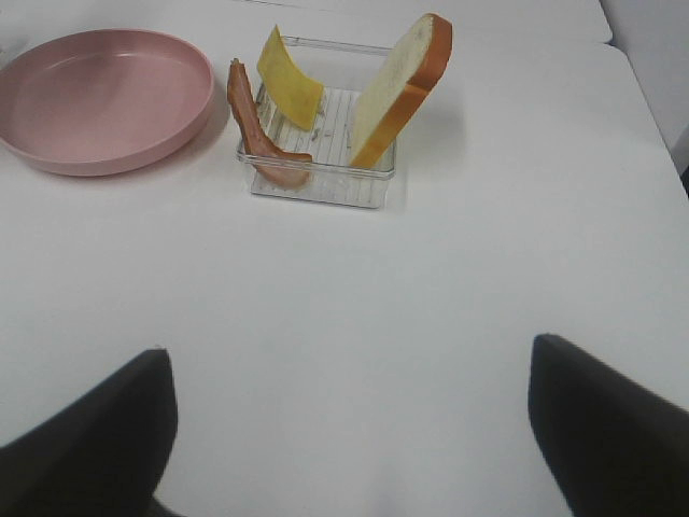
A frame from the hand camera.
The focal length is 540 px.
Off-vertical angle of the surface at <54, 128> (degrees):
87°
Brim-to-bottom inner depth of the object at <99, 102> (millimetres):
24 millimetres
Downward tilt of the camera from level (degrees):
53°
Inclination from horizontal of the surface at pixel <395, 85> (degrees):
64°
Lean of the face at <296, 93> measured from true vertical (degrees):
42°
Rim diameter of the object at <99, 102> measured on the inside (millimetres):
196 millimetres
